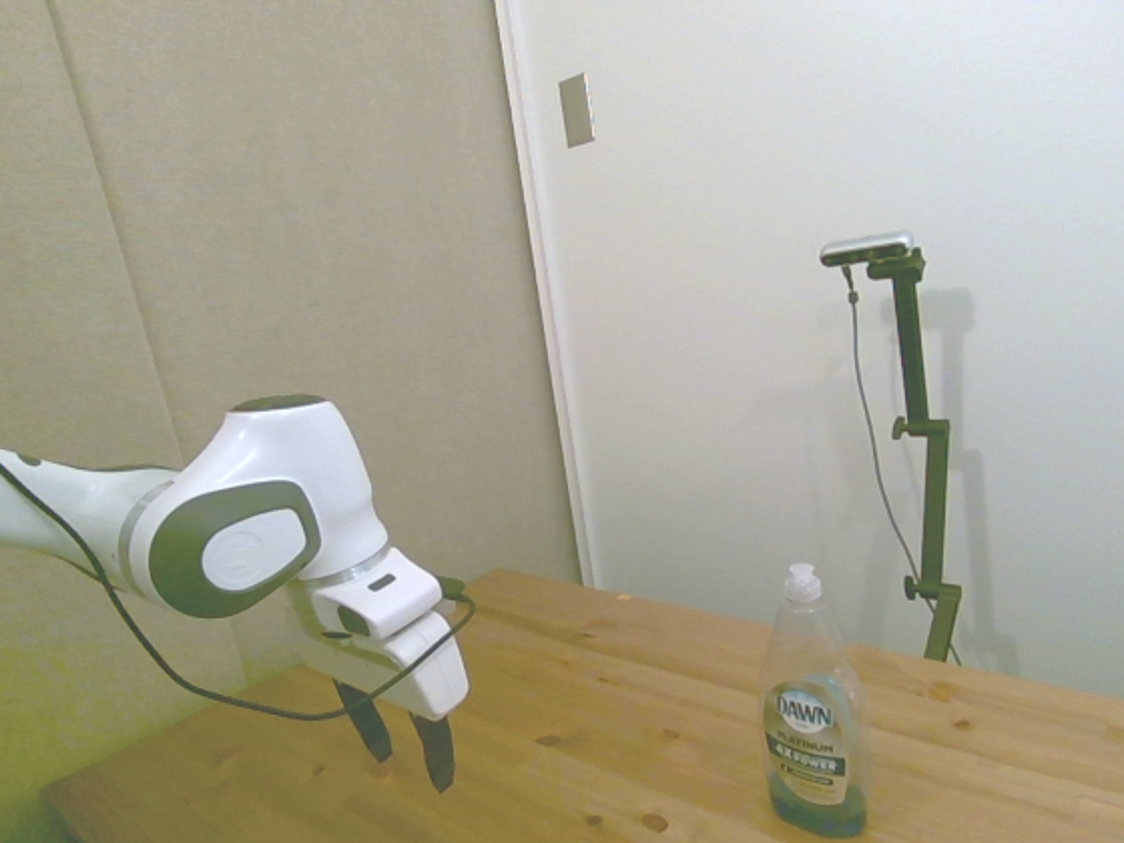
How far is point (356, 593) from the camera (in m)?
0.591
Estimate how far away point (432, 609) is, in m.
0.605
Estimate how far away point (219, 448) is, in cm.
54.6
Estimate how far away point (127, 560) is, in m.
0.525
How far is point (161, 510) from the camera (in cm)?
50.9
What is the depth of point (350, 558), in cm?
59.6
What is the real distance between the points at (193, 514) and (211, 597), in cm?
5.5
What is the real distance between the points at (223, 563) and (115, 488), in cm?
13.1
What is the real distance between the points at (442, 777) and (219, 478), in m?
0.313
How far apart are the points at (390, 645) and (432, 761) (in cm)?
13.3
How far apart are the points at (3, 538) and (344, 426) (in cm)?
22.6
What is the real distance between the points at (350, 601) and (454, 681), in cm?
10.0
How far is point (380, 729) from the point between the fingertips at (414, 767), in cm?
4.9
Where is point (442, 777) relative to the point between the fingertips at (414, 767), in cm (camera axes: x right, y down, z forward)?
3.3, -0.5, -3.7
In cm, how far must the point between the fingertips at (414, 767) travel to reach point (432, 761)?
6.4
